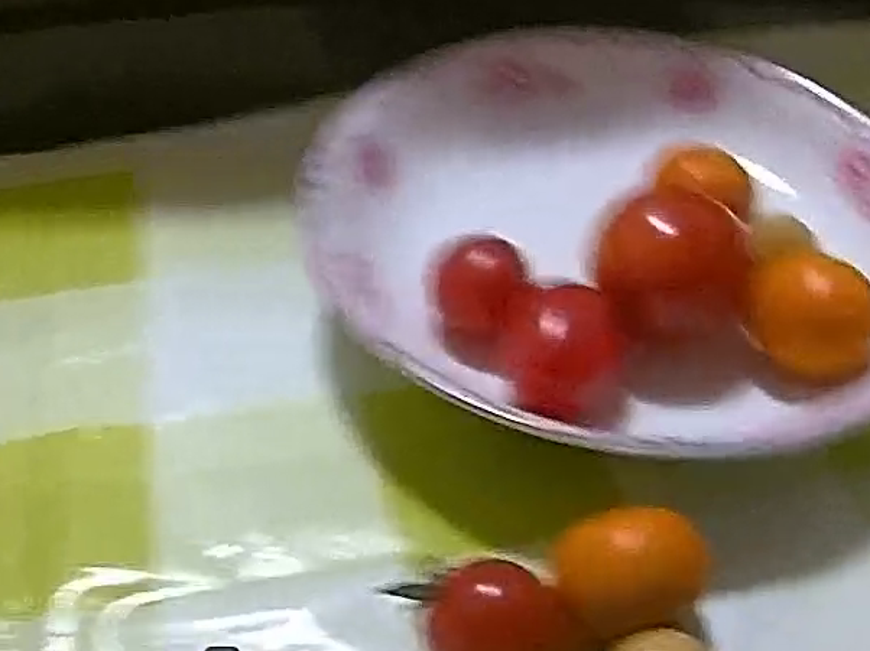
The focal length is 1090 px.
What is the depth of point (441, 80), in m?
0.319
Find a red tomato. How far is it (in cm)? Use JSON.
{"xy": [500, 619], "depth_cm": 20.3}
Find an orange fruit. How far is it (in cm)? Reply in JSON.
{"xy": [630, 569], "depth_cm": 20.9}
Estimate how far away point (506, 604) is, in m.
0.205
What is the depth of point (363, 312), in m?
0.252
